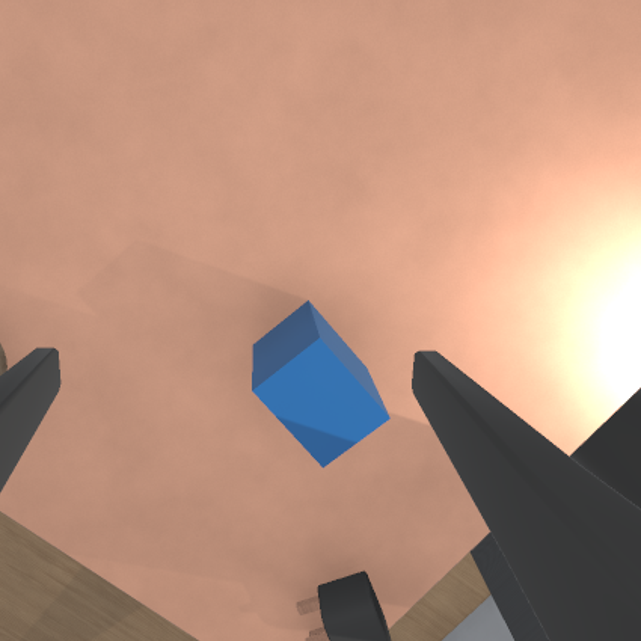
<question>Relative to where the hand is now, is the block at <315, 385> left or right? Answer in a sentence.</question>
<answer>Measured against the claw, the block at <315, 385> lies right.</answer>
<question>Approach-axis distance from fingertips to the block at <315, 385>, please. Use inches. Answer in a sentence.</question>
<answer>Moving straight along its axis, the tool tip reaches the level of the block at <315, 385> after 4.2 in.</answer>
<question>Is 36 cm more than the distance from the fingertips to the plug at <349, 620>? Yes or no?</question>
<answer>Yes.</answer>
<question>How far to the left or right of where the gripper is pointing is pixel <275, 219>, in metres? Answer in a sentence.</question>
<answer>Laterally, pixel <275, 219> lies away from the gripper tips by 0.019 m right.</answer>
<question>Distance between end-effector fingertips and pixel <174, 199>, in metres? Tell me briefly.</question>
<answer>Straight-line range from the fingertips to pixel <174, 199>: 0.174 m.</answer>
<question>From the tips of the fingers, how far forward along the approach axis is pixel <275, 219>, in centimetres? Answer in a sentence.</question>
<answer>Depth-wise, along the approach, pixel <275, 219> lies in front of the fingers by 16.8 cm.</answer>
